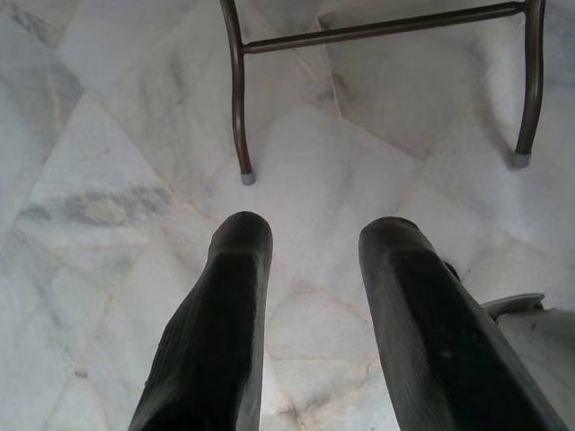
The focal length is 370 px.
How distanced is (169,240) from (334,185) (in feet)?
1.089

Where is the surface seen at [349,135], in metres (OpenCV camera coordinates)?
(0.109, -0.138, 0.650)

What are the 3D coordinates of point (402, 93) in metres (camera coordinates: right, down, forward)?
(0.199, -0.207, 0.638)

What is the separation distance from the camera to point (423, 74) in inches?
24.93

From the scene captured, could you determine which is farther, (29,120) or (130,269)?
(29,120)

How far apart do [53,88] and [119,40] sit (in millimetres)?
185

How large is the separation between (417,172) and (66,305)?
2.402ft

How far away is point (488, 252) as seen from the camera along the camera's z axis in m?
0.590

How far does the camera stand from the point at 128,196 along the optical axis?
0.740 m

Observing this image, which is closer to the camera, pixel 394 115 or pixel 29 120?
pixel 394 115

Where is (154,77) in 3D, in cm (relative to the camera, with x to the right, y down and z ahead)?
(-27.1, -27.6, 75.1)

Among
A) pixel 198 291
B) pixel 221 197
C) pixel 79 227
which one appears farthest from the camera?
pixel 79 227

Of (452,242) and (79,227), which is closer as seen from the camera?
(452,242)

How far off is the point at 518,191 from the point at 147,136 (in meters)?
0.681

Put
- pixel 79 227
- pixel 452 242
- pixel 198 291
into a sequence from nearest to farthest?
pixel 198 291
pixel 452 242
pixel 79 227

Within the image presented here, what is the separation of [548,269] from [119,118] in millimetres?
828

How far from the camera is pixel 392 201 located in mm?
626

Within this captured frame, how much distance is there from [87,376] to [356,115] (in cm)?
72.6

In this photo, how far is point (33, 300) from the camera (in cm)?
77.7

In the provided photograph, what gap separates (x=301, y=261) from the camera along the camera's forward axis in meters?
0.649

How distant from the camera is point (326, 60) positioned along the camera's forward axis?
2.198 ft

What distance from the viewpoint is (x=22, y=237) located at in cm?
79.5

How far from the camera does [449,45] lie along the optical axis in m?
0.628
